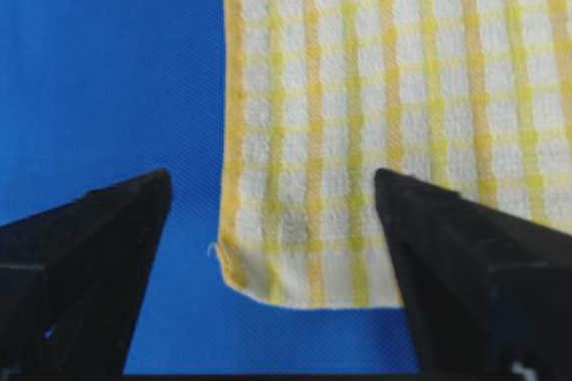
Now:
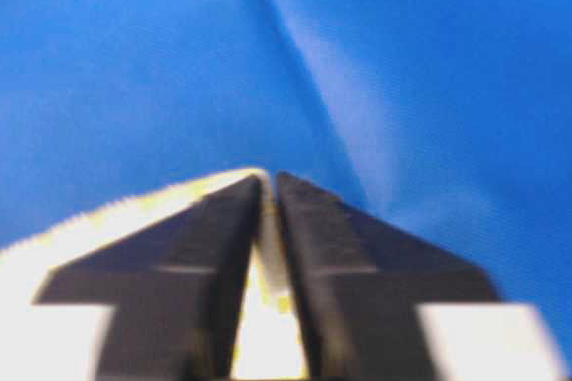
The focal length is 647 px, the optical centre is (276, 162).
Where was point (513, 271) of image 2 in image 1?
out of view
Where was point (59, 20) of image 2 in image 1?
out of view
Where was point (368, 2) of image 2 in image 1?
out of view
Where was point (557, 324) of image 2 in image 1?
out of view
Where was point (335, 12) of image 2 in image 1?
out of view
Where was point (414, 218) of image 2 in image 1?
out of view
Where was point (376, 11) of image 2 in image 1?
out of view
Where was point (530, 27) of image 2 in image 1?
out of view
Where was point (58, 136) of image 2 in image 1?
out of view
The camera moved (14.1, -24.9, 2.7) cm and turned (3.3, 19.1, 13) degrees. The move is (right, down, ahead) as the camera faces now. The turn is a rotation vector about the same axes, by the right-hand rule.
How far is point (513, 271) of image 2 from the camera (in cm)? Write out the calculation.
Match in image 1: out of view, so can't triangulate
Depth by eye ≈ 23.7 cm
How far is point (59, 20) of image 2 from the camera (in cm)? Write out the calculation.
Match in image 1: out of view, so can't triangulate
Depth by eye ≈ 26.3 cm
